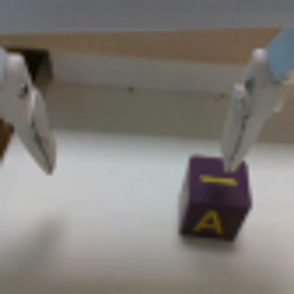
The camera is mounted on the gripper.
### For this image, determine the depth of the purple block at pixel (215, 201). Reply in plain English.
Around 19.4 cm.

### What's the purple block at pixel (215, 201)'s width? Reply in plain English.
About 3.7 cm.

